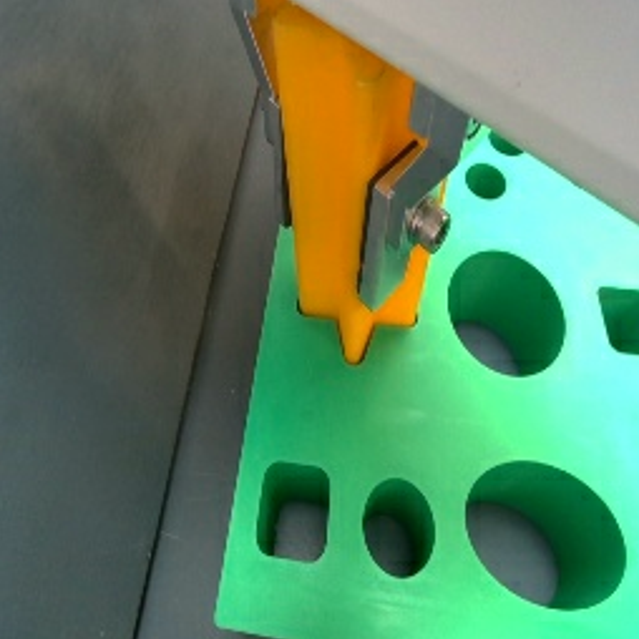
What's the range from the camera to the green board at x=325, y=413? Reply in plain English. The green board at x=325, y=413 is at a depth of 15.5cm.
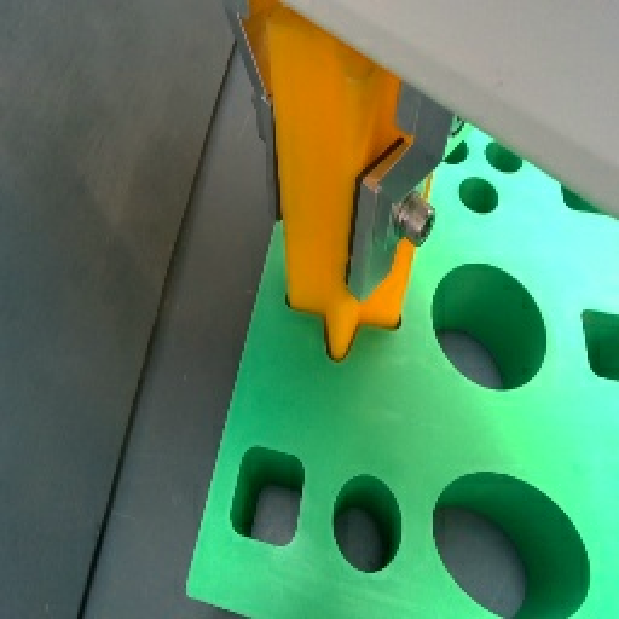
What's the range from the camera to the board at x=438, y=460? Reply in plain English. The board at x=438, y=460 is at a depth of 14.5cm.
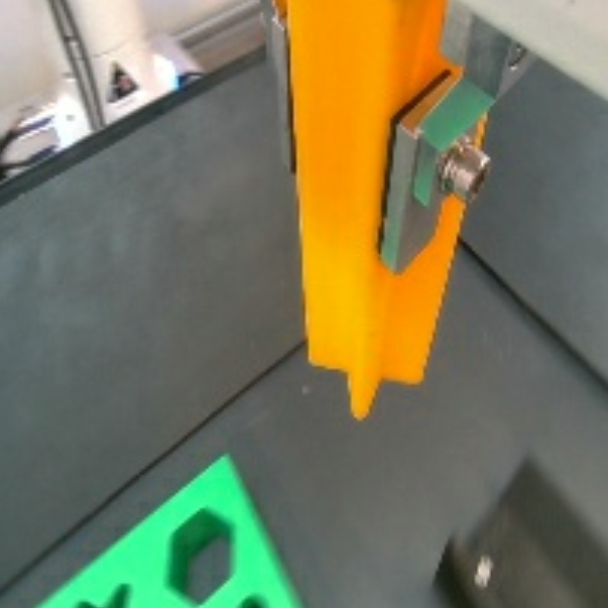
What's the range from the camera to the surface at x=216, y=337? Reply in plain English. The surface at x=216, y=337 is at a depth of 45.8cm.
